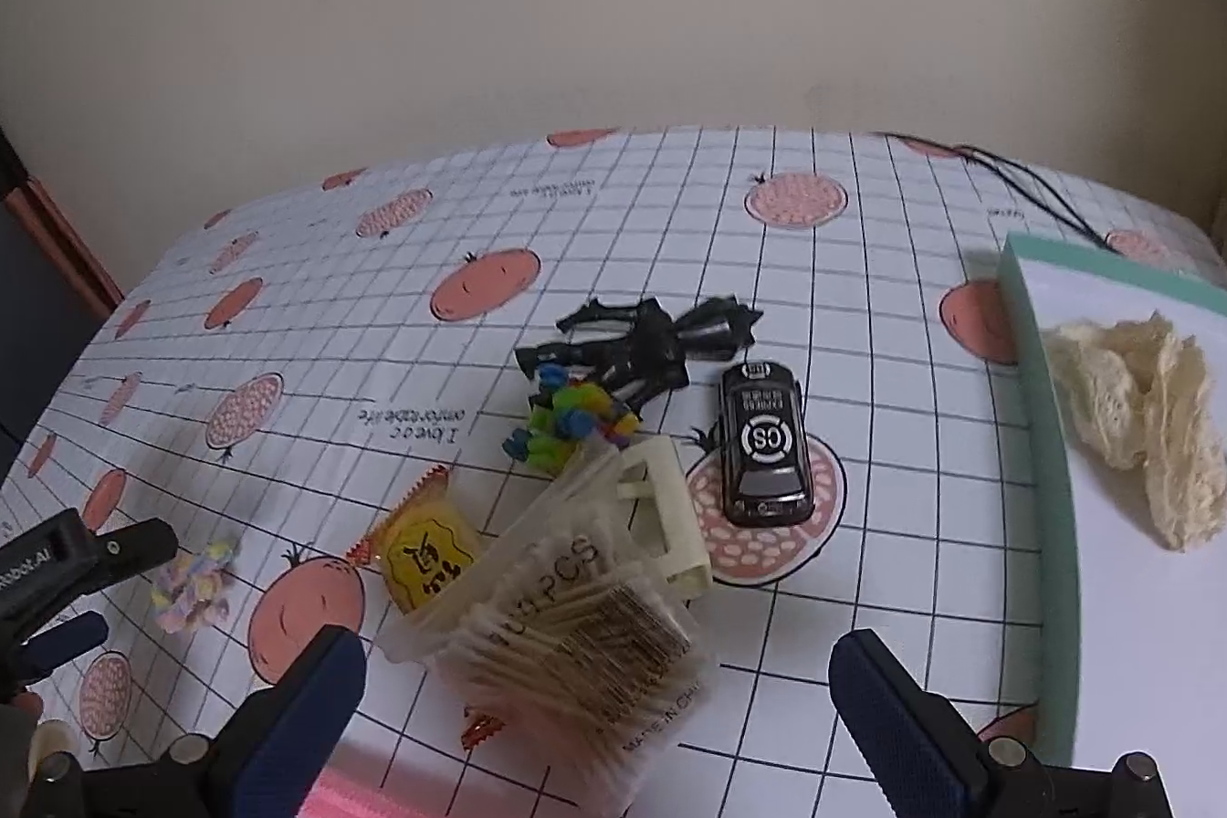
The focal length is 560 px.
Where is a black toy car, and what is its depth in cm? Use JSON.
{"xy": [765, 444], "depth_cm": 18.3}
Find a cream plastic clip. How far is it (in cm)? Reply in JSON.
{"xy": [664, 515], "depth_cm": 17.7}
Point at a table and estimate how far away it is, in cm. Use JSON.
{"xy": [674, 206], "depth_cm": 32.5}
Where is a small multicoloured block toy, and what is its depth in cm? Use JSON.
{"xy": [572, 416], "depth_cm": 18.9}
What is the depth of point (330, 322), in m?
0.348
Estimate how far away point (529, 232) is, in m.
0.345
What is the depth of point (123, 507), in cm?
31.1
